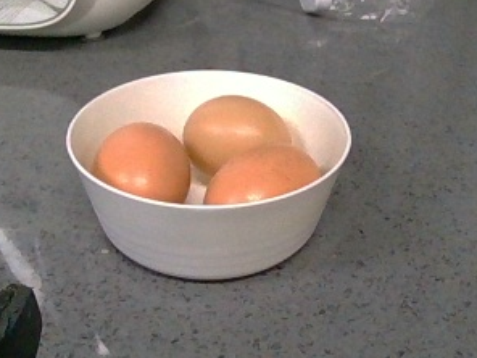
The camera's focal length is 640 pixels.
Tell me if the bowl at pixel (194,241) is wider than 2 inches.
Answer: Yes.
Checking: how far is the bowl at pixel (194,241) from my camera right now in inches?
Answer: 9.3 inches.
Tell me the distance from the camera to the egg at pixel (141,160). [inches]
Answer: 10.3 inches.
